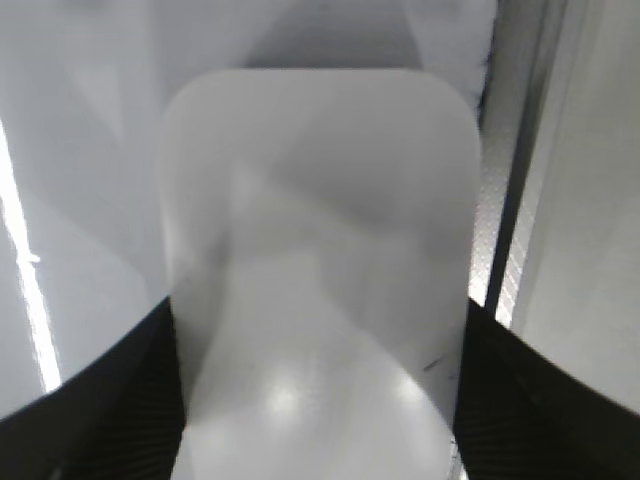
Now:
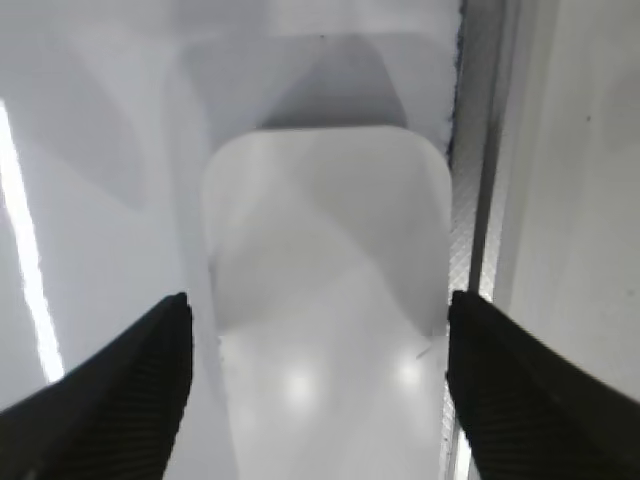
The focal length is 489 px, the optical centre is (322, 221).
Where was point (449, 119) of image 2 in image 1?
[483, 63]
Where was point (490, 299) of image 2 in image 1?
[516, 288]
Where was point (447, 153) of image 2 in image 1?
[478, 107]
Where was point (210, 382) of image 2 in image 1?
hidden
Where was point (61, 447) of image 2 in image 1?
on the gripper
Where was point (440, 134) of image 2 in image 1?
[470, 82]
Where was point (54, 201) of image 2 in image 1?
out of view
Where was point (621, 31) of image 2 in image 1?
out of view
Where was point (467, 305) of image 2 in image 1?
on the gripper
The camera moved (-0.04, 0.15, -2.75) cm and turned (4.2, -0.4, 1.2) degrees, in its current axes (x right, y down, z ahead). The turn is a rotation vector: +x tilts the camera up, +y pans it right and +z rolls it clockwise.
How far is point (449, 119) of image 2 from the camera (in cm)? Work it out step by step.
Match in image 1: (483, 63)
Lens distortion: small
With the camera's turn undone = (483, 63) rotated by (-4.2, 0.4, -1.2) degrees = (480, 98)
Shift in x = 480 - 449 = 31 px
Pixels from centre = 480 - 322 = 158 px
Depth = (focal length * move right - pixels from centre * move ahead) / shift = (489 * (-0.04) - 158 * (-2.75)) / 31 = (-19.56 - (-434.5)) / 31 = 414.94 / 31 = 13.4 cm
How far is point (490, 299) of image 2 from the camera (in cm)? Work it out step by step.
Match in image 1: (516, 288)
Lens distortion: small
With the camera's turn undone = (516, 288) rotated by (-4.2, 0.4, -1.2) degrees = (524, 321)
Shift in x = 524 - 490 = 34 px
Pixels from centre = 524 - 322 = 202 px
Depth = (focal length * move right - pixels from centre * move ahead) / shift = (489 * (-0.04) - 202 * (-2.75)) / 34 = (-19.56 - (-555.5)) / 34 = 535.94 / 34 = 15.8 cm
